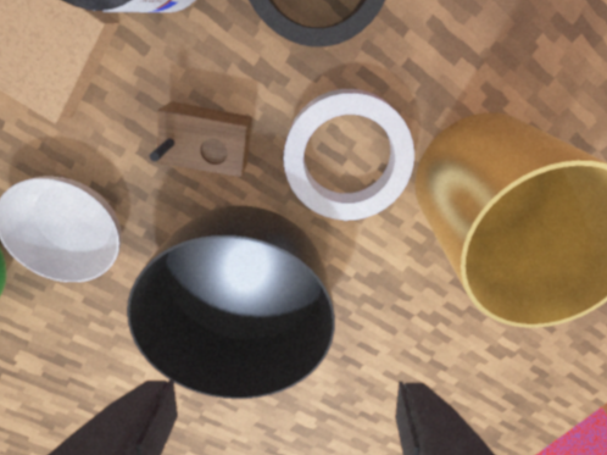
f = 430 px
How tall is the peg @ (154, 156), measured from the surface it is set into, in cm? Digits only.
3.7
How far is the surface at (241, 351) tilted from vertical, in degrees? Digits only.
9
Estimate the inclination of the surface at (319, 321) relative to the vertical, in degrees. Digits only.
7
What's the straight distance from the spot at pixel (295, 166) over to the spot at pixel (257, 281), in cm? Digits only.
13.2
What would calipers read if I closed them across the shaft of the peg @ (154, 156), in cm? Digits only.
0.7
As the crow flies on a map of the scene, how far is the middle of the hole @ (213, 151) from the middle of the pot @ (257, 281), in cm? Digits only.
13.7
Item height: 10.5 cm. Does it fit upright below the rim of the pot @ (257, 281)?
No.
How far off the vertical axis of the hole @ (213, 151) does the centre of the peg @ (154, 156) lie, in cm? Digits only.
3.3
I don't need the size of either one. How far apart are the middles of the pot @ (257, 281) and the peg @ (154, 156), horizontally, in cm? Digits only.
15.0
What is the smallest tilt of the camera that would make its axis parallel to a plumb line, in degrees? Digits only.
26
